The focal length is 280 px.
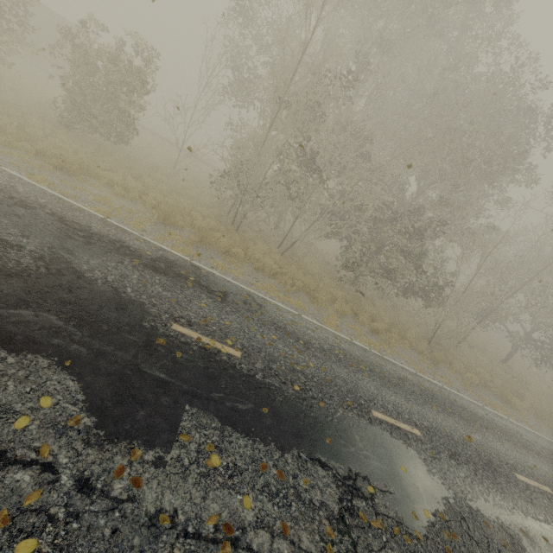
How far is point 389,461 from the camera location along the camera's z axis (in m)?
5.41

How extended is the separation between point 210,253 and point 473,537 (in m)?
9.91

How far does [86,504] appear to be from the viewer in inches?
107

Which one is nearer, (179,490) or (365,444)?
(179,490)

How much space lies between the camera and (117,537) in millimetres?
2639

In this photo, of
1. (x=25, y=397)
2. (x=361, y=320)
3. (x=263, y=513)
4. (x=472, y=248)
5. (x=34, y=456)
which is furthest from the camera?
(x=472, y=248)

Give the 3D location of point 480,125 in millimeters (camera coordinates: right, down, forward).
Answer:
(10099, -7451, 13664)

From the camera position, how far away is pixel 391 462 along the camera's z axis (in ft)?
17.8

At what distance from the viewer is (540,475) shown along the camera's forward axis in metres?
8.42

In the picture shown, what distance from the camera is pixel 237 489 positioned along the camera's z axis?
139 inches

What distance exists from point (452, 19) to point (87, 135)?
20.7 m

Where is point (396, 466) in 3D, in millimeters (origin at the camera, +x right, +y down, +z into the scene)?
(2342, 3711, 5410)

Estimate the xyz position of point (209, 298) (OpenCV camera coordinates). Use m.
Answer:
(-1.73, 0.57, 7.14)

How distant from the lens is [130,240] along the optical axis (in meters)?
7.69

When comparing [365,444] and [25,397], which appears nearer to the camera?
[25,397]

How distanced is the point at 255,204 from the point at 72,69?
10.1 meters

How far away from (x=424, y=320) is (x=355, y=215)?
9568mm

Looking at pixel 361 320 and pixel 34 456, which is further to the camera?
pixel 361 320

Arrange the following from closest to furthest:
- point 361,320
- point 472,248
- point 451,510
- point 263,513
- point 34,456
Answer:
point 34,456 < point 263,513 < point 451,510 < point 361,320 < point 472,248

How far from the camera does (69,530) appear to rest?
8.27 feet

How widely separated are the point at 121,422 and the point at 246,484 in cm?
182

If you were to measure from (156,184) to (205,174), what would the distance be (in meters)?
12.2

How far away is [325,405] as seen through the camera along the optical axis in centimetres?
584
